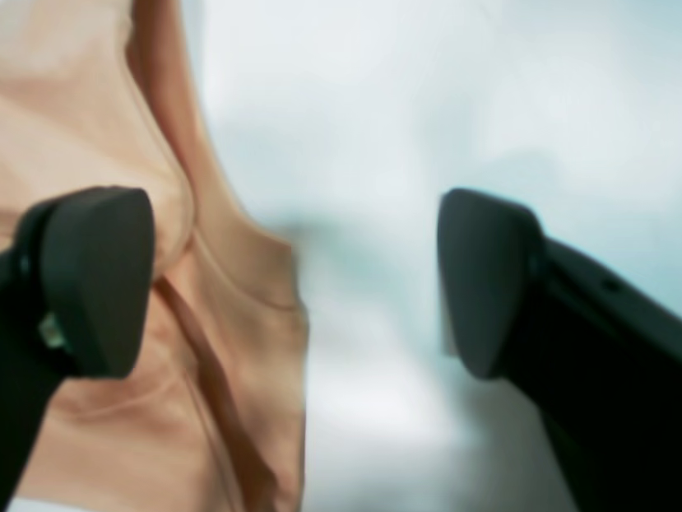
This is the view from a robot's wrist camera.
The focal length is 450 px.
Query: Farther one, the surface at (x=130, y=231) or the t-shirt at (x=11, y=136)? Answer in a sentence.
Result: As for the surface at (x=130, y=231) and the t-shirt at (x=11, y=136), the farther away is the t-shirt at (x=11, y=136).
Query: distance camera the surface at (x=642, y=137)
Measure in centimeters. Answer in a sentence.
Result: In this image, the depth of the surface at (x=642, y=137) is roughly 11 cm.
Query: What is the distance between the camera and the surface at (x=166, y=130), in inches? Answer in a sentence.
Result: Measured from the camera, the surface at (x=166, y=130) is 5 in away.
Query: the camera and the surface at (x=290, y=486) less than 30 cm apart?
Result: Yes
